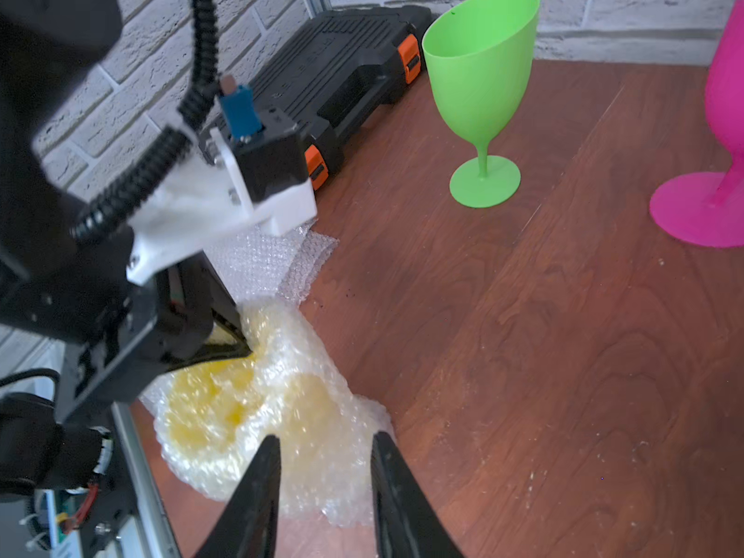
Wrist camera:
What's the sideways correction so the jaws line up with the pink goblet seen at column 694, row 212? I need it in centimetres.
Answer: Best guess: 30.0 centimetres right.
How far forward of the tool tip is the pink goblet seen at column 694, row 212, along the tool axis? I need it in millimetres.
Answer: 191 millimetres ahead.
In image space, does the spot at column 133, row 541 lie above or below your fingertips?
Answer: The spot at column 133, row 541 appears below the fingertips in the photo.
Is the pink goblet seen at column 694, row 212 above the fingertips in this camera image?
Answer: Yes.
